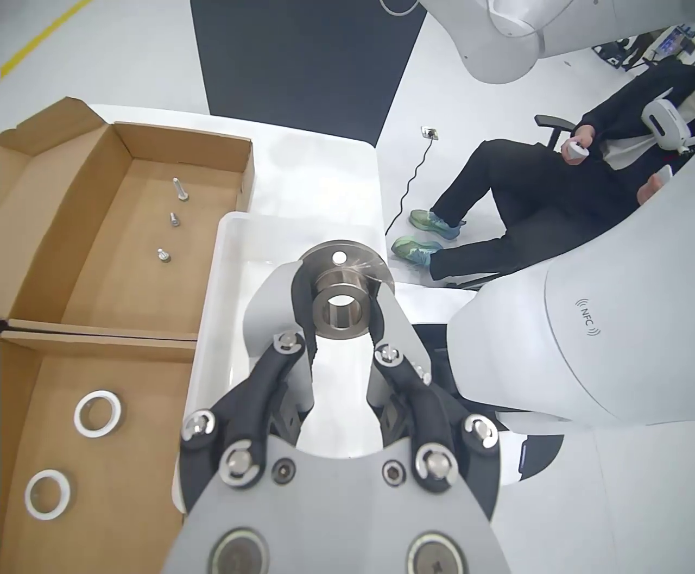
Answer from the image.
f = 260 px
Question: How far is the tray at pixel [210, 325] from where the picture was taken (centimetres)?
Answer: Close to 25.5cm.

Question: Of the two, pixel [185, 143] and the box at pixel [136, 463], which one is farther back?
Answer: Pixel [185, 143], by depth.

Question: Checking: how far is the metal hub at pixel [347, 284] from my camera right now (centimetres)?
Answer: I'd say 12.6cm.

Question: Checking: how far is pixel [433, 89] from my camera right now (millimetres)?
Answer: It's roughly 2145mm from the lens.

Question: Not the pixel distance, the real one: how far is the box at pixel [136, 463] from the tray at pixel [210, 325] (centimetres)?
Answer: roughly 18.1cm

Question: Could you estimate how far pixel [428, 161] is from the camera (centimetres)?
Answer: I'd say 171.0cm.

